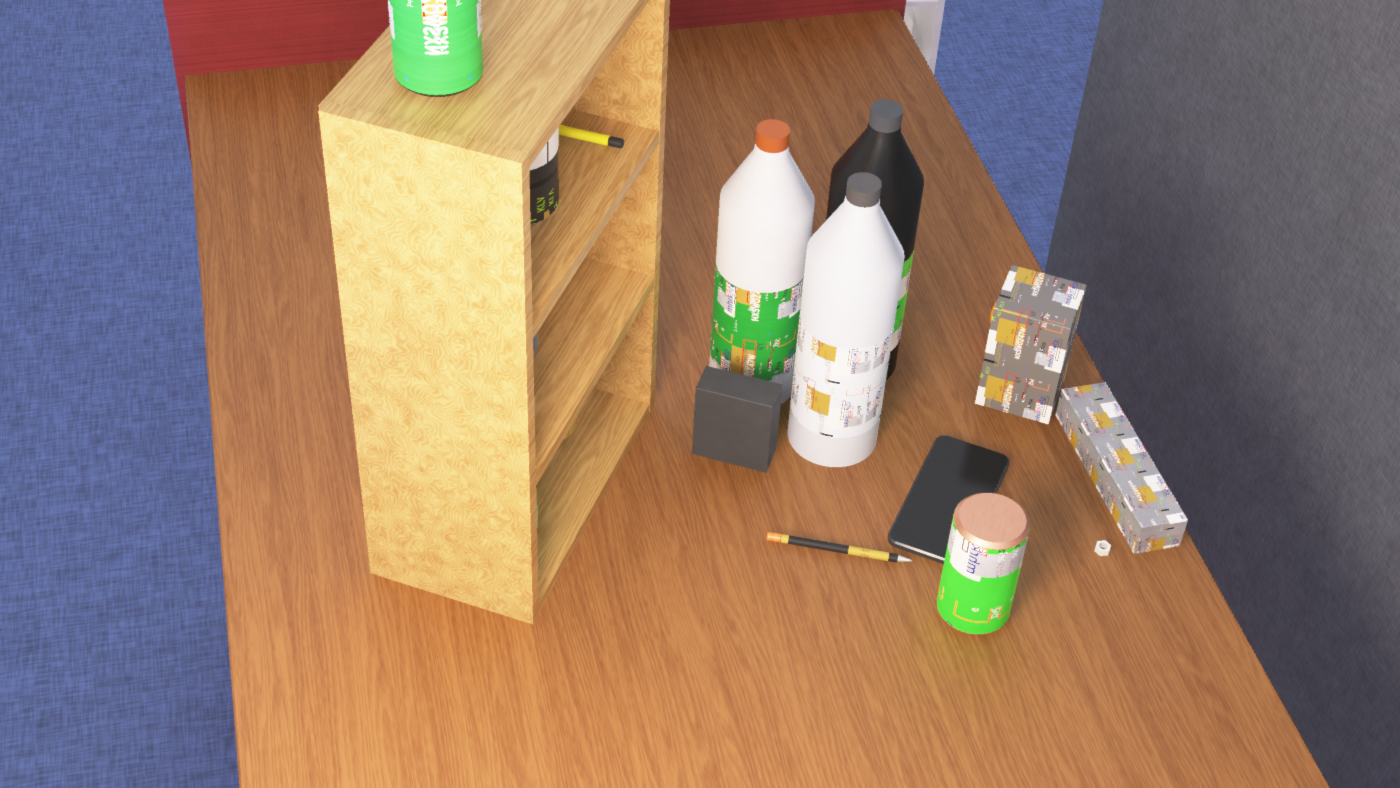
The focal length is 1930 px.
Q1. I need to know which of the bottle at column 761, row 261 and pixel column 363, row 74 is farther from the camera.
1) pixel column 363, row 74
2) the bottle at column 761, row 261
A1. 2

Q2. I need to know which of pixel column 999, row 524 and pixel column 784, row 403 is farther from the camera.
1) pixel column 784, row 403
2) pixel column 999, row 524
A2. 1

Q3. I need to know which of pixel column 1089, row 387 and pixel column 563, row 182 is farther from the camera.
1) pixel column 563, row 182
2) pixel column 1089, row 387
A3. 2

Q4. Pixel column 535, row 537 or pixel column 895, row 345: which one is nearer the camera?
1) pixel column 535, row 537
2) pixel column 895, row 345
A4. 1

Q5. Let me know the depth of the phone at column 941, row 494.
1) 2.4 ft
2) 6.0 ft
3) 9.5 ft
4) 3.8 ft
A5. 2

Q6. Distance, the box at column 1121, row 468 to the bottle at column 761, row 261?
1) 0.8 ft
2) 1.3 ft
A6. 2

Q7. So is the box at column 1121, row 468 further from the camera than 10 ft, would you say?
1) Yes
2) No
A7. 2

